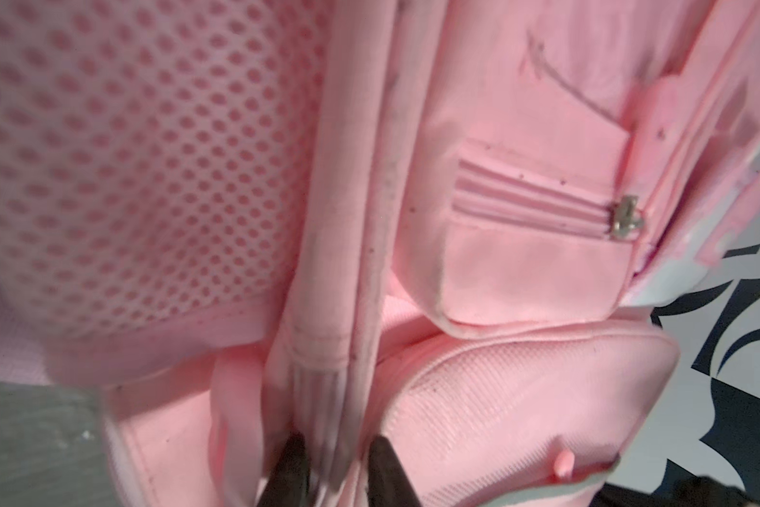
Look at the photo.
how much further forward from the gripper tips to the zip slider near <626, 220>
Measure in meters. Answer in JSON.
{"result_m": 0.034}
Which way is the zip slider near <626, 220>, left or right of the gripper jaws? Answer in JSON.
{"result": "right"}
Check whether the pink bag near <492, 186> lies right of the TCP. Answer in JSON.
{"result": true}
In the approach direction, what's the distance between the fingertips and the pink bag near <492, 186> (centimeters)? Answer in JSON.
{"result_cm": 1.3}
